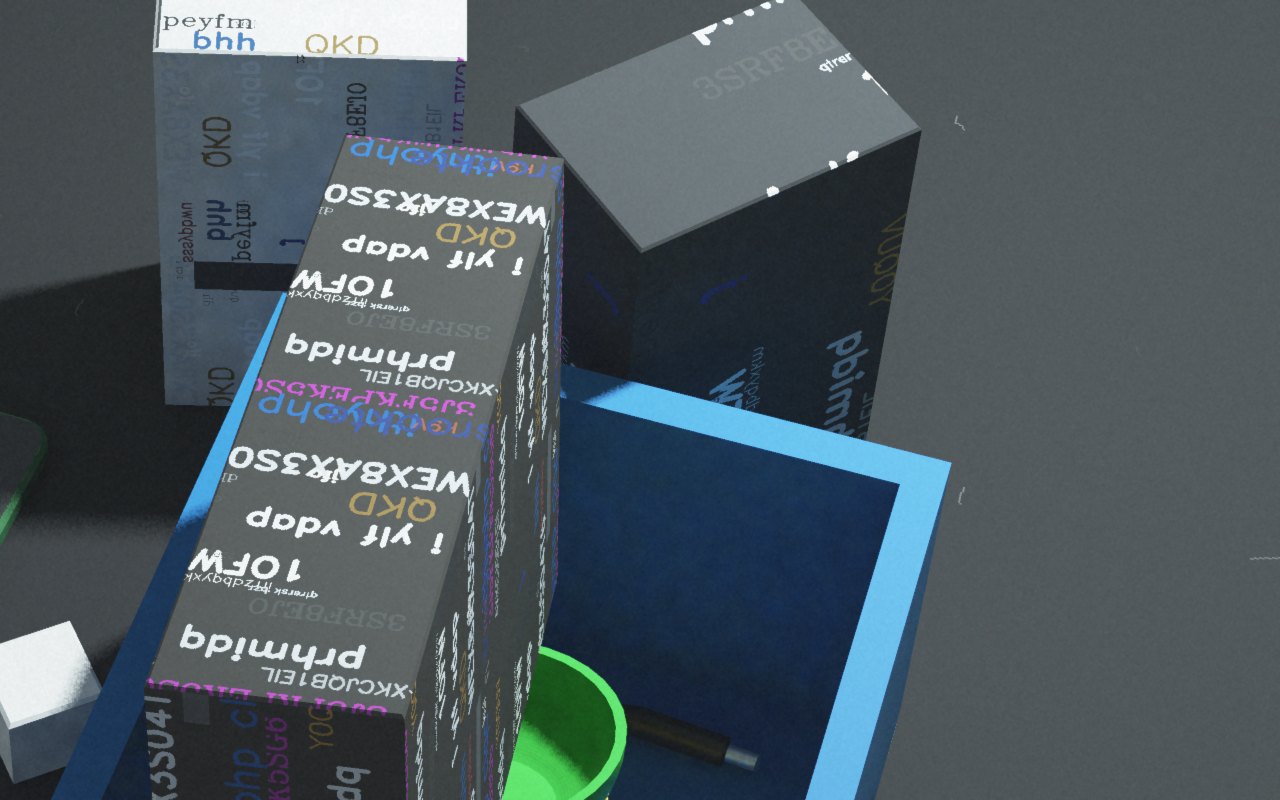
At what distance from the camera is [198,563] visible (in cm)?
88.7

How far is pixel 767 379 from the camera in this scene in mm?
1170

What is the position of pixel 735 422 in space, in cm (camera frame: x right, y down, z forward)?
(2.7, 0.6, 110.5)

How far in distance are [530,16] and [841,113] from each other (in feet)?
0.910

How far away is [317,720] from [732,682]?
0.344m

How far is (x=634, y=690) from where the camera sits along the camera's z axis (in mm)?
1186

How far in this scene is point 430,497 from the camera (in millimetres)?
908

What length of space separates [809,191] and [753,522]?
0.098 metres

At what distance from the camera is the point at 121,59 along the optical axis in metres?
1.350

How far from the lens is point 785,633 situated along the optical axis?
115.9 cm

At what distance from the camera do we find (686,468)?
1114 mm

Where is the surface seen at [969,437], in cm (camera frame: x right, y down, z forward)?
(10.8, 1.2, 126.5)

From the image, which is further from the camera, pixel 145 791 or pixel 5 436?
pixel 5 436

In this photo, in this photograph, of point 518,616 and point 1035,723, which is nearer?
point 518,616

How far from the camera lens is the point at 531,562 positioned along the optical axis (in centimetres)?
104.5

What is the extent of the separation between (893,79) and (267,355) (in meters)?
0.471

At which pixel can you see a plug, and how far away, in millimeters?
(686, 738), 1165 millimeters

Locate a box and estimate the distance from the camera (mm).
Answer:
[382, 500], 906 mm
